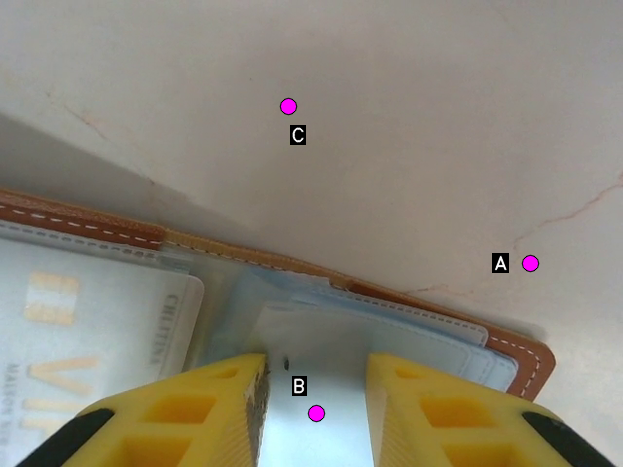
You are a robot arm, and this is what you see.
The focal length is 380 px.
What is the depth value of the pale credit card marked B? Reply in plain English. About 0.09 m from the camera.
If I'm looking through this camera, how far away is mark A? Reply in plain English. 0.09 m, roughly.
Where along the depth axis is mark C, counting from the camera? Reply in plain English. 0.08 m or so.
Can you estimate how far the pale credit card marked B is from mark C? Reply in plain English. About 0.07 m.
